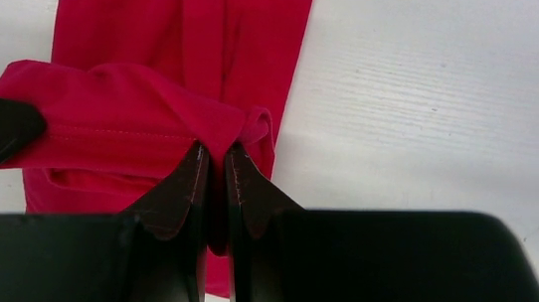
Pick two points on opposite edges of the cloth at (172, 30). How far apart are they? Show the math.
Real size ≈ 14.4 cm
Edge pixels: (58, 4), (296, 60)
Size in pixels = √((296 − 58)² + (60 − 4)²) = 244 px
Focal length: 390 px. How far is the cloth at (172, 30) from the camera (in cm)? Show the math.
Depth = focal length × real size ÷ size in pixels = 390 × 14.4 ÷ 244 = 23.0 cm
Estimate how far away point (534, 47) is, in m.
0.217
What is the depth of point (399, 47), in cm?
22.3
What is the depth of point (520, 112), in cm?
21.9
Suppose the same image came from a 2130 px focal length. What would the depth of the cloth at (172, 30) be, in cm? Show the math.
Depth = focal length × real size ÷ size in pixels = 2130 × 14.4 ÷ 244 = 125.7 cm
